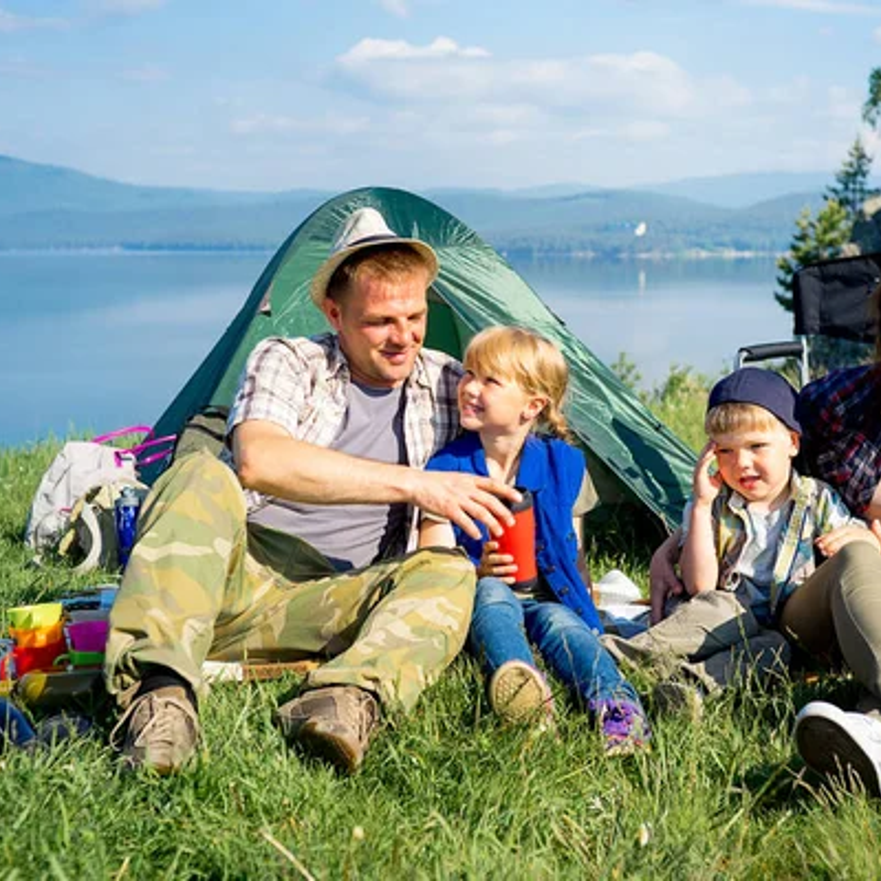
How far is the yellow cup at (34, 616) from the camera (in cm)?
332.4
